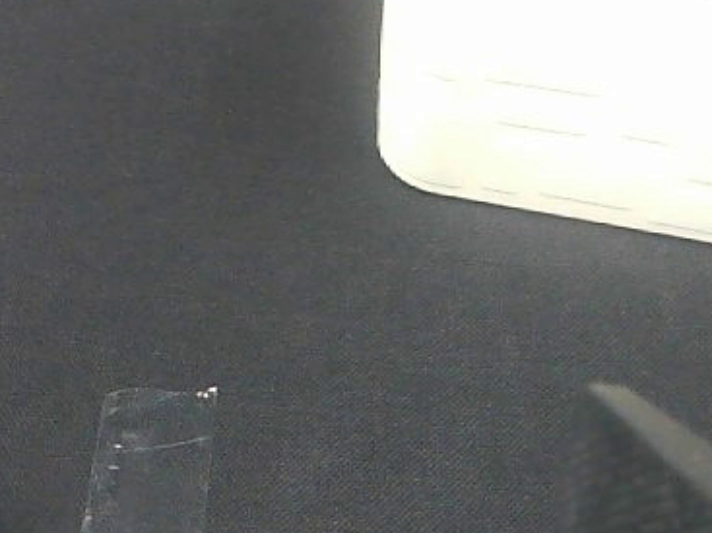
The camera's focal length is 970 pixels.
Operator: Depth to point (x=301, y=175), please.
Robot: 459 mm
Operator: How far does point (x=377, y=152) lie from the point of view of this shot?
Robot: 471 mm
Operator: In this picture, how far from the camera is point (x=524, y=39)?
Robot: 369 mm
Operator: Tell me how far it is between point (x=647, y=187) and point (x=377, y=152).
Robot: 122 mm
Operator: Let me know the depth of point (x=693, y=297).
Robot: 438 mm
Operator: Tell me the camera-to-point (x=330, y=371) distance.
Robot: 398 mm
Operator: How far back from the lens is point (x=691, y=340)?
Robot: 425 mm
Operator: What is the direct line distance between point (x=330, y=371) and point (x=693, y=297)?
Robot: 162 mm
